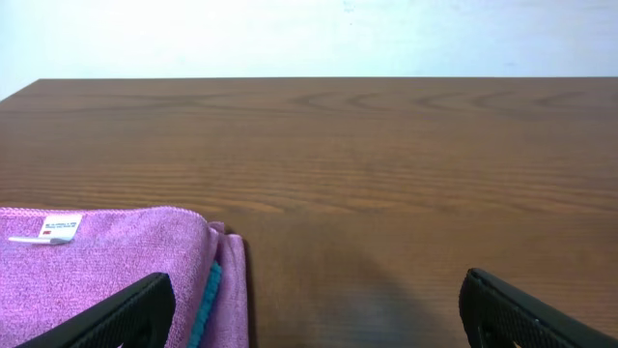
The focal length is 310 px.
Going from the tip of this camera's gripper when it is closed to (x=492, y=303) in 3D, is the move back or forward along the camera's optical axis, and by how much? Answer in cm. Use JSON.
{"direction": "back", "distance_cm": 2.4}

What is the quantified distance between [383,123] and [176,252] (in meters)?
0.356

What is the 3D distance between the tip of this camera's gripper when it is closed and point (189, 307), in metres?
0.110

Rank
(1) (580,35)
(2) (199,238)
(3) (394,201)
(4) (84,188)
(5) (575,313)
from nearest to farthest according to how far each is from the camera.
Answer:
1. (2) (199,238)
2. (5) (575,313)
3. (3) (394,201)
4. (4) (84,188)
5. (1) (580,35)

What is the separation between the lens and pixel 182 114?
494 mm

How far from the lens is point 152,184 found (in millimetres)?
363

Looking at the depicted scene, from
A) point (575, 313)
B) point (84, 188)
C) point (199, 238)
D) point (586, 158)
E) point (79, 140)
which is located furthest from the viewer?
point (79, 140)

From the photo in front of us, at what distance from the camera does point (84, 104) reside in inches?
20.67

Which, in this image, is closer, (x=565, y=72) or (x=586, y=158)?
(x=586, y=158)

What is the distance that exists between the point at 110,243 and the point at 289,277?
13.8 cm

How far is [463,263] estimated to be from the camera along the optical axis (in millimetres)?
275

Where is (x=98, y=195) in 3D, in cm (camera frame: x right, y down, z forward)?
(-23.9, 2.3, 34.9)

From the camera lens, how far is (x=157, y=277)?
9.0 cm

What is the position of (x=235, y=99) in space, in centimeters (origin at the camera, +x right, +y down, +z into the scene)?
(-12.9, -12.8, 53.1)

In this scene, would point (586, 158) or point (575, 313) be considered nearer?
point (575, 313)

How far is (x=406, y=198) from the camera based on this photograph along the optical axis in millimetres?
339

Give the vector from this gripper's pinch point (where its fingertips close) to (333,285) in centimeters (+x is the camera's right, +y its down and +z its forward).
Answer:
(2.0, 5.8, 16.5)

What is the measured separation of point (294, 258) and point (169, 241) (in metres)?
0.118

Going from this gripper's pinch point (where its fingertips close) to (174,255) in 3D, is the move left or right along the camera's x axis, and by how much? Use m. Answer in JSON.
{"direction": "left", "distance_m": 0.082}

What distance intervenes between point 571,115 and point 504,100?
0.308ft

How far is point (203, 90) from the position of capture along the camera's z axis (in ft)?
1.840

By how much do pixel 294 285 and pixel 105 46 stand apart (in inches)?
23.42

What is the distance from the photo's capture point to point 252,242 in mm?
297

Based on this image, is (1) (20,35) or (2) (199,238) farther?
(1) (20,35)

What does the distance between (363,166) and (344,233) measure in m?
0.110

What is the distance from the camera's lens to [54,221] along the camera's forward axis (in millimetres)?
201

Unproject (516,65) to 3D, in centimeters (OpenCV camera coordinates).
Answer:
(38.5, -20.6, 58.2)
